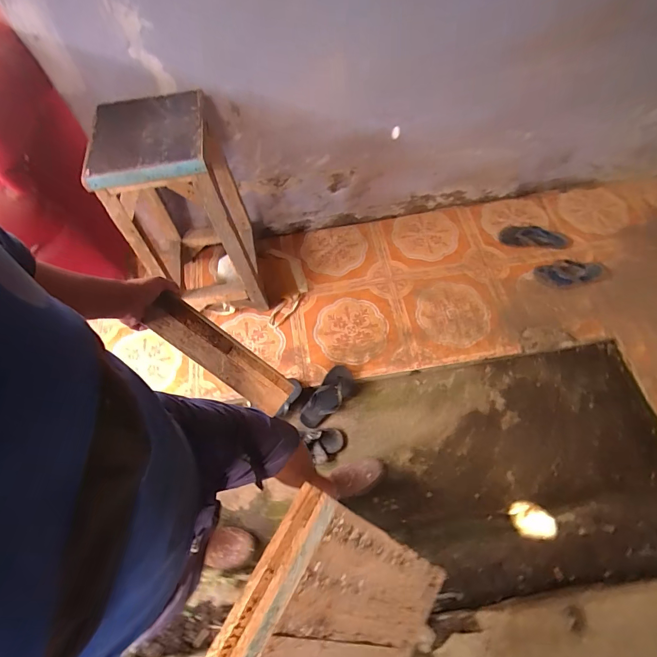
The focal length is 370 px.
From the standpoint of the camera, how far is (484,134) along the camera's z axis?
1416 millimetres

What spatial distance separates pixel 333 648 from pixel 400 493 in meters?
0.690

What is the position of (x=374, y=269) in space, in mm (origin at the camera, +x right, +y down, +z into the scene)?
(193, -249, 1557)

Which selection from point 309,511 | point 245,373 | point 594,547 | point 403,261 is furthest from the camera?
point 403,261

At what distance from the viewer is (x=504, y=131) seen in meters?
1.400

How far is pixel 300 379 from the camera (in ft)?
4.400

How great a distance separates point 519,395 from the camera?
52.97 inches

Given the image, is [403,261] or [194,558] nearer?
[194,558]

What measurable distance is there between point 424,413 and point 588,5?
1.285m

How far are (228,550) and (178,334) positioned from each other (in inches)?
31.26

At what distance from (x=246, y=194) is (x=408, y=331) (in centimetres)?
81.0

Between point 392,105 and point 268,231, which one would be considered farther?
point 268,231

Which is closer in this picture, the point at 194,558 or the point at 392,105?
the point at 194,558

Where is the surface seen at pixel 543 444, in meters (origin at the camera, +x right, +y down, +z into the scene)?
(0.731, 0.394, 1.272)

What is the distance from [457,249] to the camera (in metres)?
1.574

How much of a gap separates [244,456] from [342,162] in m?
1.081

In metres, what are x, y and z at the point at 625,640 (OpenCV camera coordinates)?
(0.724, 0.760, 0.911)

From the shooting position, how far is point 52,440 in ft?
0.766

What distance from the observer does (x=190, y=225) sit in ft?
4.673

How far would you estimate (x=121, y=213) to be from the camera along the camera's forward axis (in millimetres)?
981

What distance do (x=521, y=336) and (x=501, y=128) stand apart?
0.775 meters

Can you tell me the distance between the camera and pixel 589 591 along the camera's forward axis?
0.983 metres

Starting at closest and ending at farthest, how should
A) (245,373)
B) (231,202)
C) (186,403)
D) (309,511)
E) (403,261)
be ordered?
(309,511) → (186,403) → (245,373) → (231,202) → (403,261)
